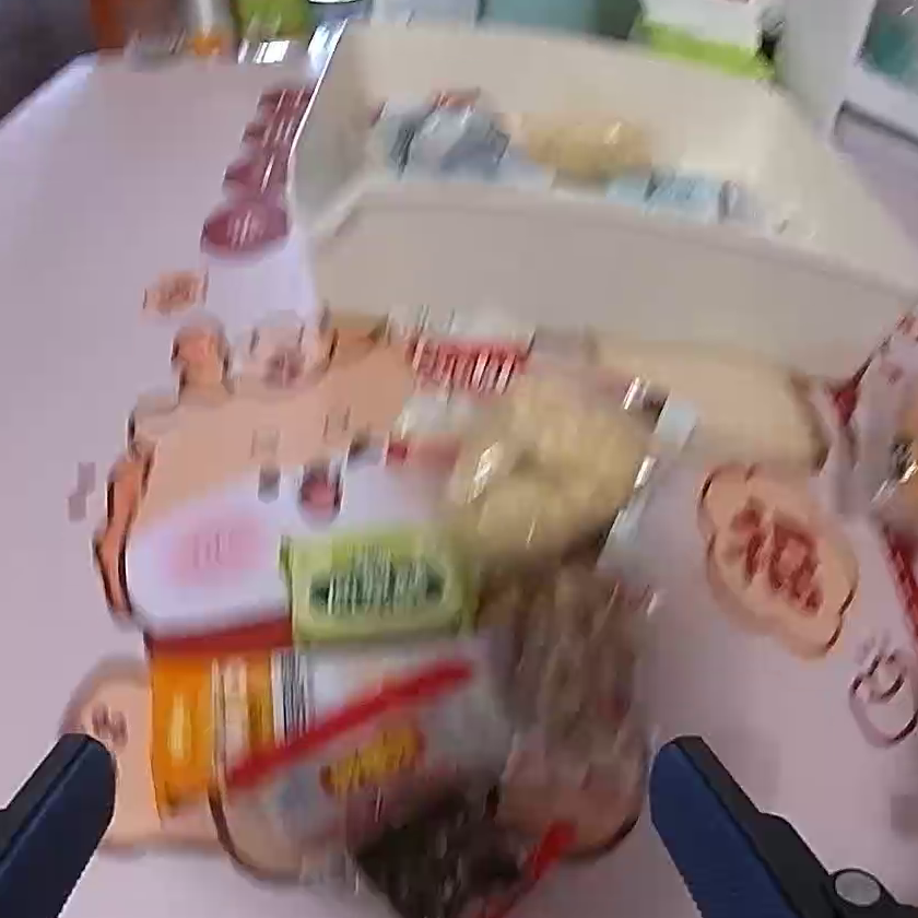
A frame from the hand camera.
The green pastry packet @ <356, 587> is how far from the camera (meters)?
About 0.225 meters.
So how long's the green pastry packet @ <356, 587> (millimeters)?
About 60 millimeters.
